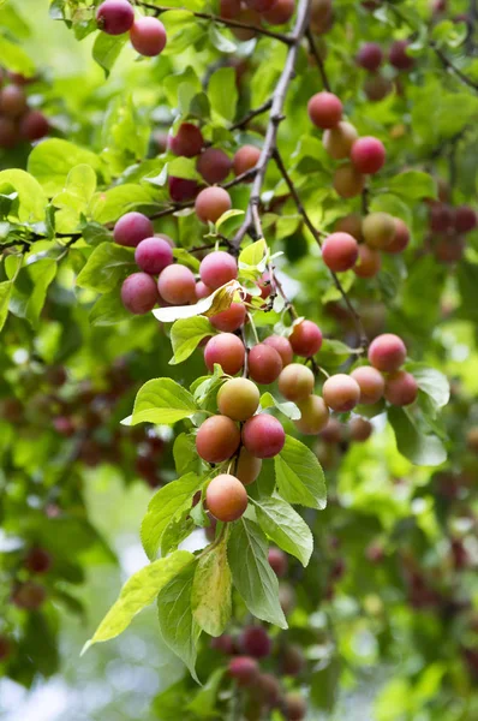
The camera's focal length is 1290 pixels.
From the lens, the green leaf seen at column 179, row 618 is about 68 cm away.
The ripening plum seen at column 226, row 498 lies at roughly 64 cm from the camera.
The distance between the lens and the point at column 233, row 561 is 68 cm.
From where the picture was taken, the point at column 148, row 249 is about 77 cm away.
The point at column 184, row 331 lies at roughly 70 cm from the camera.
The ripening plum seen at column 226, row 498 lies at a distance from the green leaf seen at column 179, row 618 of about 8 cm.
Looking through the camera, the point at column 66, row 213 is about 81 cm away.
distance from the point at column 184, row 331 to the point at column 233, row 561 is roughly 13 cm
